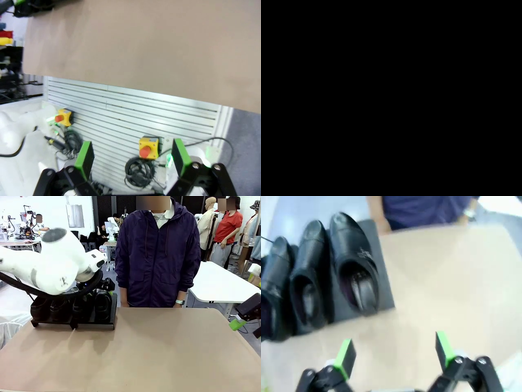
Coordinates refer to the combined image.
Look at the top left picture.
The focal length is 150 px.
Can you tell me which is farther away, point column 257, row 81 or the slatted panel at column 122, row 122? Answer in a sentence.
I'd go with the slatted panel at column 122, row 122.
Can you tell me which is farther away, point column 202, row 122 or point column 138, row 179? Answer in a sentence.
I'd go with point column 138, row 179.
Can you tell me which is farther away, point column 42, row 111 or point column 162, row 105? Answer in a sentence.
I'd go with point column 42, row 111.
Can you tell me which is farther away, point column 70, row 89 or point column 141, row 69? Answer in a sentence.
I'd go with point column 70, row 89.
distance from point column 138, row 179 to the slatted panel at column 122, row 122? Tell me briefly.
11.2 in or so.
